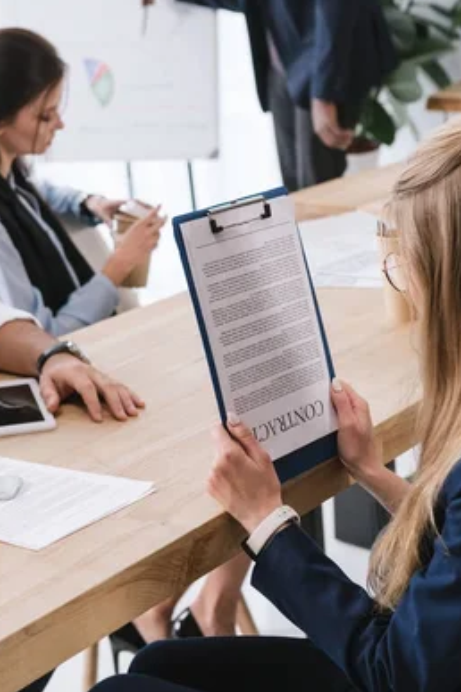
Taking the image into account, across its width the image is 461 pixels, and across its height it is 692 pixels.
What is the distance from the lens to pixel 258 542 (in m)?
1.31

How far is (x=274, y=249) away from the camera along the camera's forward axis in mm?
1408

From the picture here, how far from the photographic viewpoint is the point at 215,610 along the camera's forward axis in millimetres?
2290

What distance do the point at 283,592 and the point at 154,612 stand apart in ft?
3.45

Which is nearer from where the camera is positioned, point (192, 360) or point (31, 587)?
point (31, 587)

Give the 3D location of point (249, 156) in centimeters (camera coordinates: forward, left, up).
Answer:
(524, -7, 74)

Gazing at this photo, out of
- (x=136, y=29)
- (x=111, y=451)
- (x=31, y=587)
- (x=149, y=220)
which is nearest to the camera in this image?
(x=31, y=587)

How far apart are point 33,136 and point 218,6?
1508 millimetres

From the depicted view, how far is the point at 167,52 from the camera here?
3860mm

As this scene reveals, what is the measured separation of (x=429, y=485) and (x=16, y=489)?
45cm

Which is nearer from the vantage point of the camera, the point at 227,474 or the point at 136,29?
the point at 227,474

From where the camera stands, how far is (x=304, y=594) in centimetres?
126

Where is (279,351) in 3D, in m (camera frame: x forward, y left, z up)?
(1.41, -0.05, -0.01)

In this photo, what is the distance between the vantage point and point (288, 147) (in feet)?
14.1

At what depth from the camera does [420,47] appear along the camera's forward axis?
14.6 feet

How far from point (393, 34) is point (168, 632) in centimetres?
271

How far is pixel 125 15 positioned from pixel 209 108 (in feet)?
1.18

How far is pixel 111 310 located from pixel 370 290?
1.90ft

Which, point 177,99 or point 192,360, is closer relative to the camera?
point 192,360

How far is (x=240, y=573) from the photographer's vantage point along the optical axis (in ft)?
7.53

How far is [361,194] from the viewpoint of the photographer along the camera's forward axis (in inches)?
108

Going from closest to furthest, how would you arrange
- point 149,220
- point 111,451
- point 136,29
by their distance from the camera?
point 111,451, point 149,220, point 136,29

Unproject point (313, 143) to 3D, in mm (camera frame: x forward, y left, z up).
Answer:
(4173, -260, 631)
